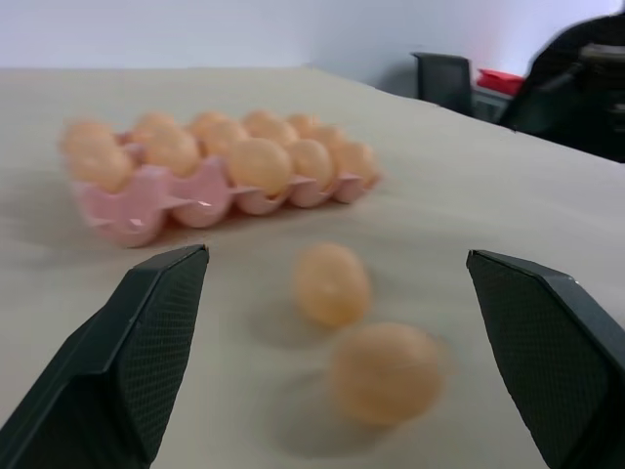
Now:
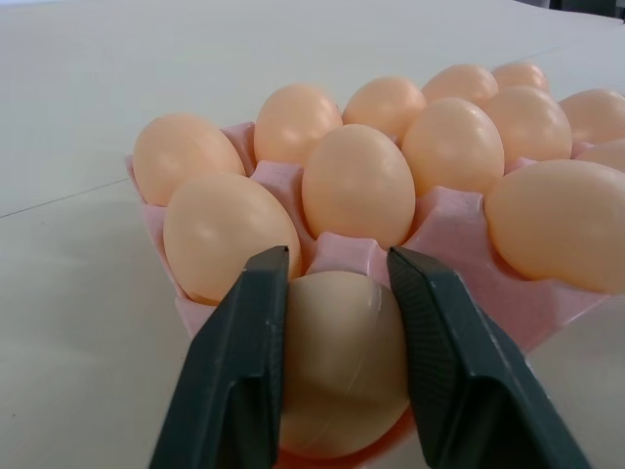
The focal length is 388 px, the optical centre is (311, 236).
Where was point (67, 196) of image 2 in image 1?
[31, 168]
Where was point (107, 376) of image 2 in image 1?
[52, 230]
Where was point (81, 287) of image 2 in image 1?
[39, 200]
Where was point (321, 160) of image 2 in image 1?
[169, 135]
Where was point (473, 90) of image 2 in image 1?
[265, 116]
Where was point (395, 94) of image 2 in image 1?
[223, 116]
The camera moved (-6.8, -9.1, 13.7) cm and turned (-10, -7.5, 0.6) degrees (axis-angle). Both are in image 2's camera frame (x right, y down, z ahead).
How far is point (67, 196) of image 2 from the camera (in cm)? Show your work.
Match in image 1: (31, 168)
Lens distortion: small
Corrected for the turn = (31, 168) rotated by (10, 7.5, -0.6) degrees = (91, 107)
Disparity in y = 107 − 196 = -89 px
Pixels from centre = 107 − 236 = -129 px
Depth = (focal length × move down − pixels from centre × move ahead) ÷ disparity = (388 × (-9.1) − (-129) × 13.7) ÷ (-89) = (-3530.8 − (-1767.3)) ÷ (-89) = -1763.5 ÷ (-89) = 19.8 cm
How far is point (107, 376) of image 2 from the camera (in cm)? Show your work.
Match in image 1: (52, 230)
Lens distortion: small
Corrected for the turn = (52, 230) rotated by (10, 7.5, -0.6) degrees = (116, 167)
Disparity in y = 167 − 376 = -209 px
Pixels from centre = 167 − 236 = -69 px
Depth = (focal length × move down − pixels from centre × move ahead) ÷ disparity = (388 × (-9.1) − (-69) × 13.7) ÷ (-209) = (-3530.8 − (-945.3)) ÷ (-209) = -2585.5 ÷ (-209) = 12.4 cm
